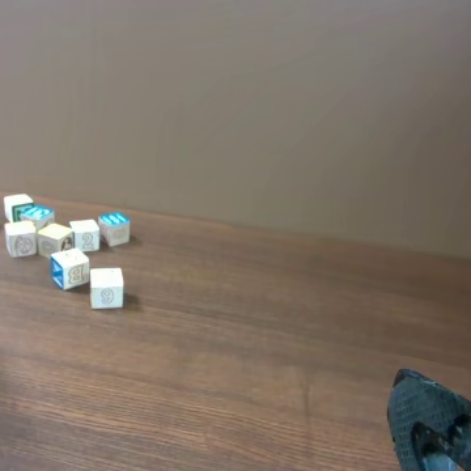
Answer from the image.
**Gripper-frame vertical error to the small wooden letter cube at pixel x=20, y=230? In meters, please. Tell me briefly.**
The gripper should go 0.125 meters down.

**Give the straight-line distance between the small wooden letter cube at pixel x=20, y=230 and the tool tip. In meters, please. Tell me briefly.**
It's 0.433 meters.

